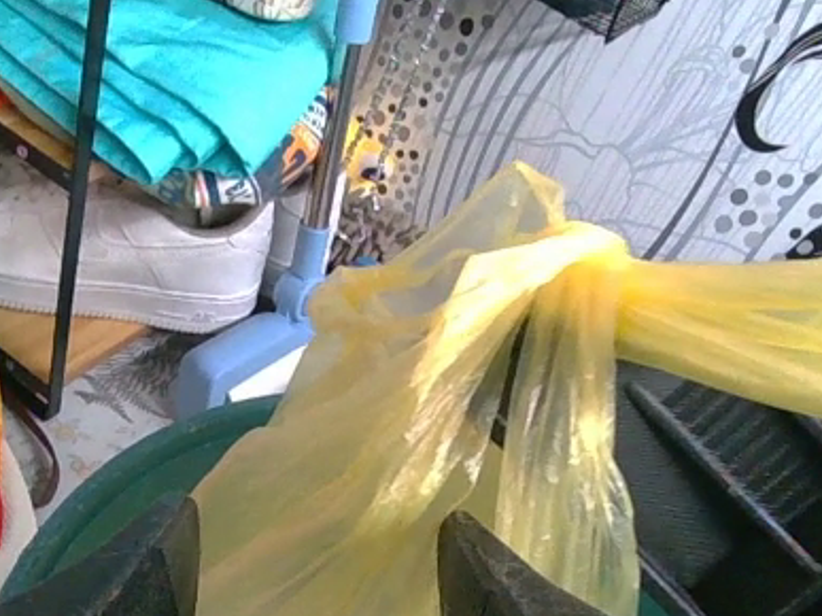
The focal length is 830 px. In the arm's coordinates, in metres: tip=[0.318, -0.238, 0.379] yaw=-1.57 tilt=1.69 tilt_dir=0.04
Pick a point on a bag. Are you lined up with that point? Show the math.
Bag: pixel (347, 610)
Spot straight below the gripper: (314, 518)
Offset right in the image: about 0.011 m
Offset up in the image: about -0.008 m
Image right, in the arm's axes = (cos(yaw), sin(yaw)) = (cos(-1.57), sin(-1.57)) = (0.001, -1.000)
Image up, in the arm's axes = (-sin(yaw), cos(yaw)) = (1.000, 0.001)
Move = offset right * image right + offset up * image up = 0.011 * (0.001, -1.000) + (-0.008) * (1.000, 0.001) = (-0.008, -0.011) m
Target = tip + move = (0.318, -0.238) + (-0.008, -0.011) = (0.310, -0.249) m
Distance to move = sqrt((-0.008)^2 + (-0.011)^2) = 0.014 m
Lined up (within 0.02 m)? 0.014 < 0.02, so yes
